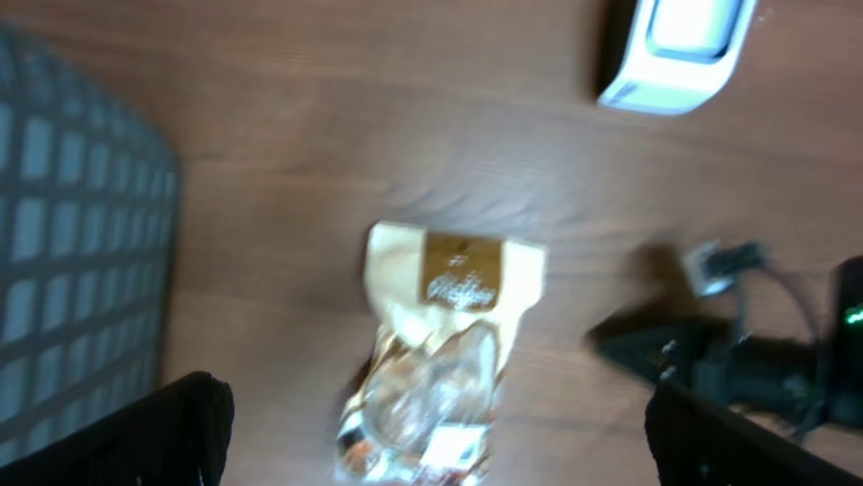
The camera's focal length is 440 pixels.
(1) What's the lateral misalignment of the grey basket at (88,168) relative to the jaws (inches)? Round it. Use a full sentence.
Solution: The left/right gap between the gripper fingers and the grey basket at (88,168) measures 7 inches left.
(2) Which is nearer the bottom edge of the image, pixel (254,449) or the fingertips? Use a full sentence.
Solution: Pixel (254,449) is closer to the bottom edge than the fingertips.
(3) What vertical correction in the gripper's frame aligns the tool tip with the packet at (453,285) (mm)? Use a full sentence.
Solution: The up/down offset of the packet at (453,285) from the tool axis, in gripper coordinates, is 127 millimeters down.
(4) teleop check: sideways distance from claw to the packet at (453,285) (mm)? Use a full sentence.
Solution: The left/right gap between the gripper fingers and the packet at (453,285) measures 17 millimeters right.
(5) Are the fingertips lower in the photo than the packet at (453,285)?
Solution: Yes.
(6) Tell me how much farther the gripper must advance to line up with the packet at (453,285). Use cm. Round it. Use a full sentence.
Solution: In the gripper's forward direction, the gap from the tips to the packet at (453,285) measures 25 centimeters.
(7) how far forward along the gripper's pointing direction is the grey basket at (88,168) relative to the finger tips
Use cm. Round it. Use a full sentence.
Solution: For the fingertips to be even with the grey basket at (88,168), the arm must advance 16 centimeters.
